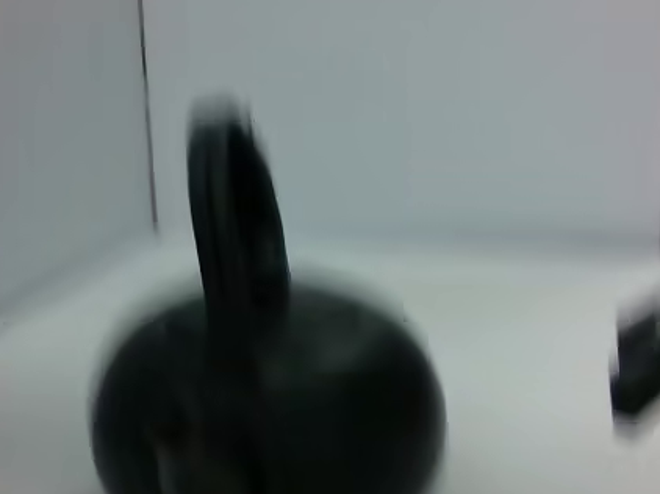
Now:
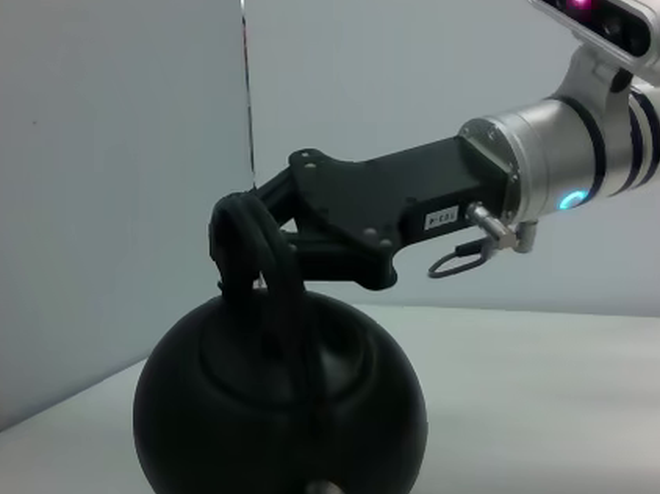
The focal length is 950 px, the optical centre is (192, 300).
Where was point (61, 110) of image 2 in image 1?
out of view
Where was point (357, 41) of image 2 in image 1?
out of view
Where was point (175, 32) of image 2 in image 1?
out of view
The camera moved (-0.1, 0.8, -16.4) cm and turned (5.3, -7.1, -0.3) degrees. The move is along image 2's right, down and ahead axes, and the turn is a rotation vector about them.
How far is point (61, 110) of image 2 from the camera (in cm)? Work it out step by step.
Match in image 1: out of view, so can't triangulate
Depth ≈ 70.4 cm
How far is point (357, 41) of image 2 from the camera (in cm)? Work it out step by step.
Match in image 1: out of view, so can't triangulate
Depth ≈ 87.9 cm
